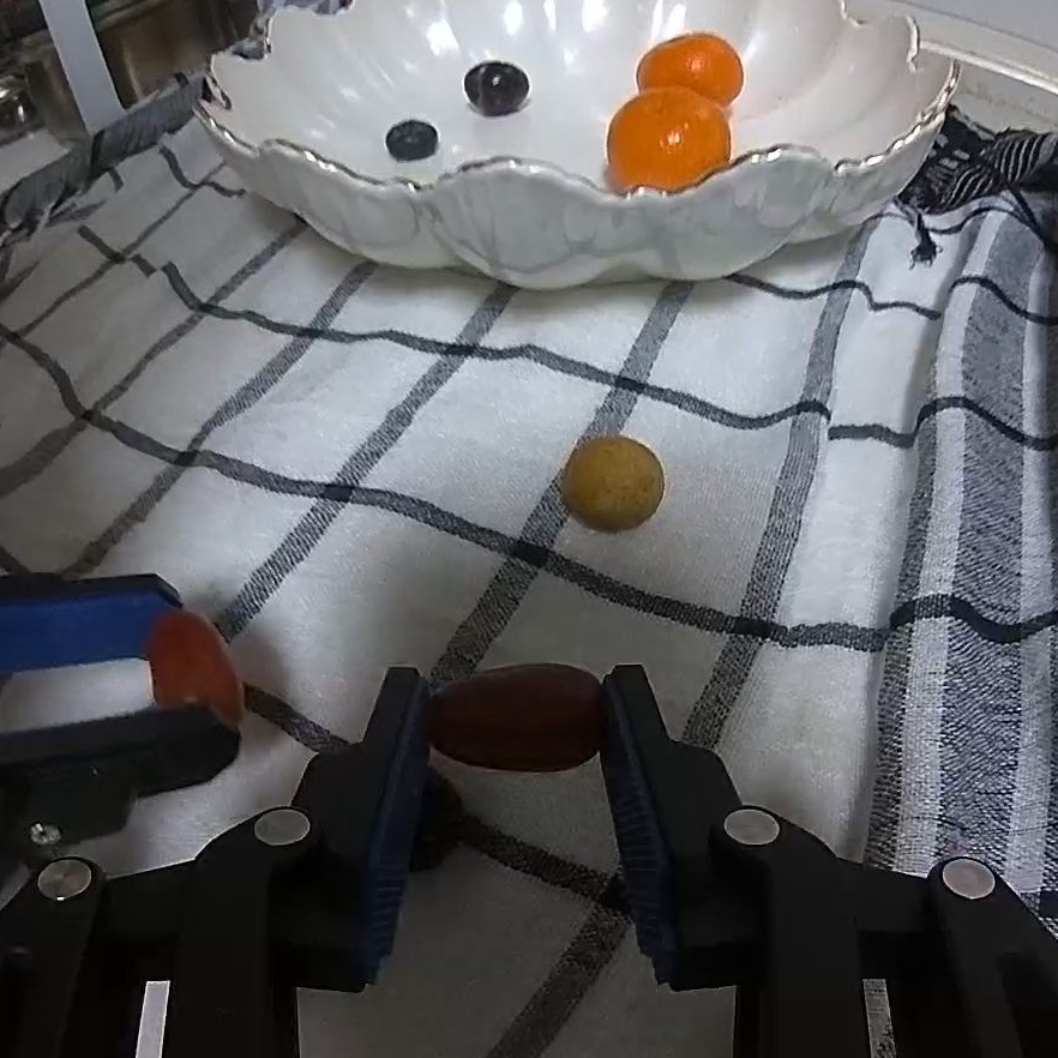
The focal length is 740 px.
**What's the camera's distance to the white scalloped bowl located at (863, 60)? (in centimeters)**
25.4

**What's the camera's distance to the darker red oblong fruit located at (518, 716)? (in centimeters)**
11.9

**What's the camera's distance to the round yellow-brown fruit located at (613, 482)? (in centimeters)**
16.6

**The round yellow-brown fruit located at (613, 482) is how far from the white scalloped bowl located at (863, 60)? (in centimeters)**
24.0

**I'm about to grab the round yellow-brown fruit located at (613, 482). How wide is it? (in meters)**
0.024

